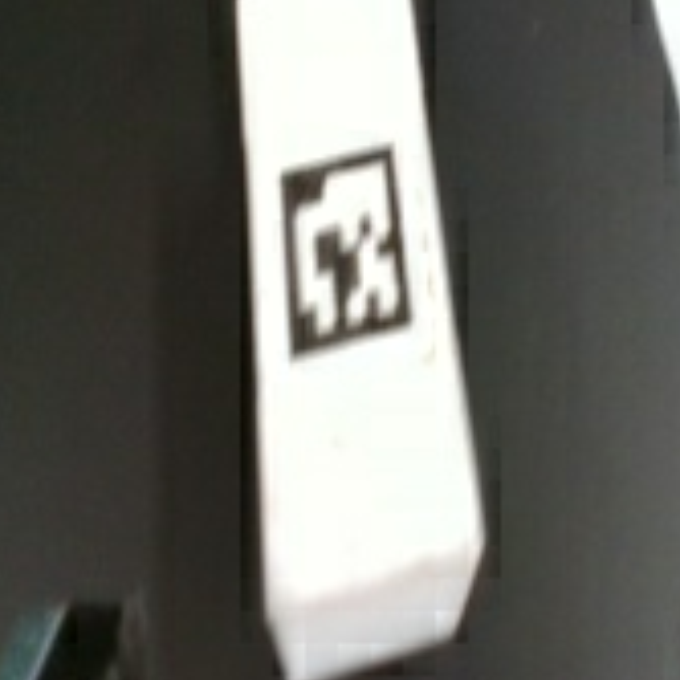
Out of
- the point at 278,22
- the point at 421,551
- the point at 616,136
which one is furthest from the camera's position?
the point at 616,136

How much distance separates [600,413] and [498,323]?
0.073 ft

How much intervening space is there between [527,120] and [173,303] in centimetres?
8.2

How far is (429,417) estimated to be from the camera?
95 mm

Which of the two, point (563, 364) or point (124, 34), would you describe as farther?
point (124, 34)

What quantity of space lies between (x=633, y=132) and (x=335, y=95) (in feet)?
0.243

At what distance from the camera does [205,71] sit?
15.2cm

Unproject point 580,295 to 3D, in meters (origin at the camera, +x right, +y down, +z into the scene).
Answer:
(0.051, -0.005, 0.133)

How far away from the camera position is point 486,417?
12.8 cm

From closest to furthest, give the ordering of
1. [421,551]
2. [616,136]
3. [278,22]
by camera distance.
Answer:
[421,551]
[278,22]
[616,136]

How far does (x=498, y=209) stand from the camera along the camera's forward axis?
139mm

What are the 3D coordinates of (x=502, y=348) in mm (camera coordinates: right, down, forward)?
(34, 1, 131)

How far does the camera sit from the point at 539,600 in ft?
0.388

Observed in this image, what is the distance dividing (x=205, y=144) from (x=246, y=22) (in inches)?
1.42

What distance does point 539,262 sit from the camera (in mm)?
135

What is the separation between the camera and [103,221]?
14.4 cm

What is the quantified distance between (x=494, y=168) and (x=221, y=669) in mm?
82

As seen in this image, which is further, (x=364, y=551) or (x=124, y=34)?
(x=124, y=34)

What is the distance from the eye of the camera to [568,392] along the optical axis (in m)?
0.128

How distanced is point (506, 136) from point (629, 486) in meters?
0.050

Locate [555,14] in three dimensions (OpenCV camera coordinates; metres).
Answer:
(0.052, -0.044, 0.151)

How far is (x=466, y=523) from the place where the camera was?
0.091 meters

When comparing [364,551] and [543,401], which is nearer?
[364,551]
